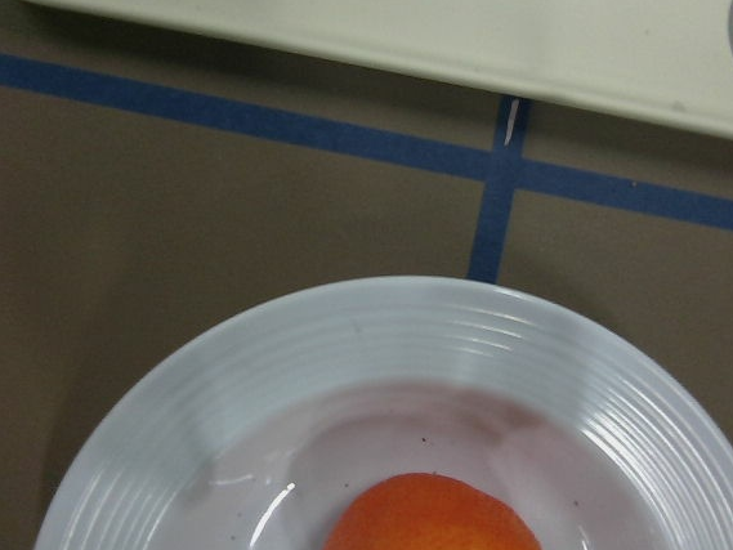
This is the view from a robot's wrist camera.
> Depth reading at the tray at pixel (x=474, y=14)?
193 millimeters
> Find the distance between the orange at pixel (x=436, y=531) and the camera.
155 millimeters
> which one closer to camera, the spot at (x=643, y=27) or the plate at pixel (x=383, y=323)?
the plate at pixel (x=383, y=323)
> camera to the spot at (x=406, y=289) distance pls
161 millimeters
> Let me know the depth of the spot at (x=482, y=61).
190 millimeters
